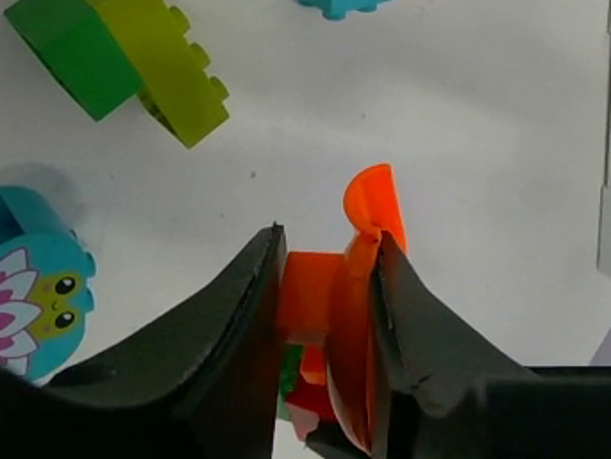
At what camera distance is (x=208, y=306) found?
3.95 inches

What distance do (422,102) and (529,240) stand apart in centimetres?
21.6

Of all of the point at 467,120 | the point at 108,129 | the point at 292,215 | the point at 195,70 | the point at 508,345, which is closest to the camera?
the point at 195,70

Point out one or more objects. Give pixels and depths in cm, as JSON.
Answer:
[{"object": "cyan brick", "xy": [11, 279], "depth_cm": 23.2}]

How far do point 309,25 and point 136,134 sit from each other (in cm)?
8.5

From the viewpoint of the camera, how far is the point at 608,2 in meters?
0.424

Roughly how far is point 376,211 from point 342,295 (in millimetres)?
21

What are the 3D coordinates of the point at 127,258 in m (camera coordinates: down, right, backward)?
(0.011, -0.073, -0.299)

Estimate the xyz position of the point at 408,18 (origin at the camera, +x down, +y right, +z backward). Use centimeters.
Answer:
(-10.0, 4.9, -32.2)

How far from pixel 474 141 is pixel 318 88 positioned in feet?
0.458

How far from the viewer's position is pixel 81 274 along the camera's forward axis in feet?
0.815

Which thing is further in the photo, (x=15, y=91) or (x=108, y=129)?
(x=108, y=129)

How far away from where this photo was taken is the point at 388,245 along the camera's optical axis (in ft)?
0.426

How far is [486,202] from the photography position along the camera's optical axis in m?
0.460

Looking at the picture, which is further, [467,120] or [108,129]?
[467,120]

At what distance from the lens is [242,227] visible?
0.330 metres

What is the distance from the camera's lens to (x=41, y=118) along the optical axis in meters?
0.242

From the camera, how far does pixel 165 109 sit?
232mm
